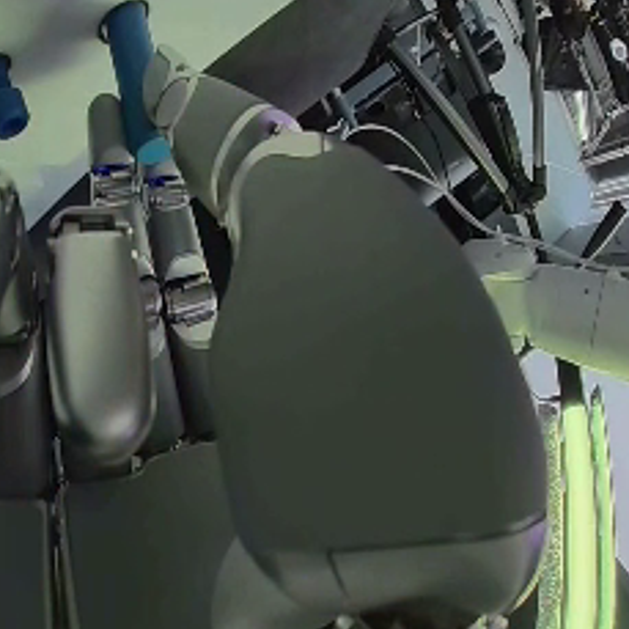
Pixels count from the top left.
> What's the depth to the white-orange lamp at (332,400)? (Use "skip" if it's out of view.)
skip
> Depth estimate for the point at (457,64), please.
672 mm or so.
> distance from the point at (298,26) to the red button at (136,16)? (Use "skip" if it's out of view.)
skip
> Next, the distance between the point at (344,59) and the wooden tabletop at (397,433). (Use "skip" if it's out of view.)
skip
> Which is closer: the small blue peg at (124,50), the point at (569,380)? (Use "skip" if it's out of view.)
The small blue peg at (124,50).
